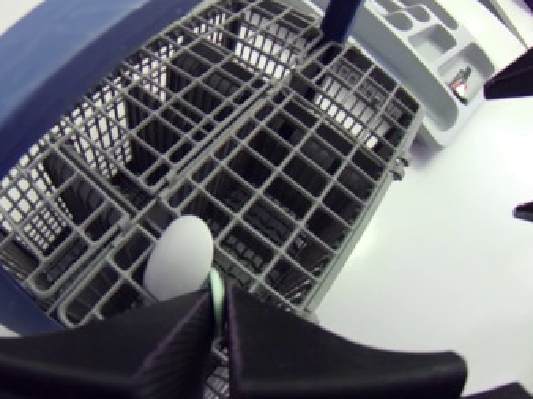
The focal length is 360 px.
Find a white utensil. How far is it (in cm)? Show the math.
Pixel: (177, 256)
Edges: (155, 247), (207, 273)
Span in pixels = sqrt((207 - 155)^2 + (273 - 247)^2) = 58 px
Physical span ≈ 1.9 cm
Depth = focal length * physical span / span in pixels = 360 * 1.9 / 58 = 11.8 cm
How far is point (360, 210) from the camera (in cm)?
15.0
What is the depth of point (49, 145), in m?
0.138
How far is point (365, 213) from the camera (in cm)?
15.0
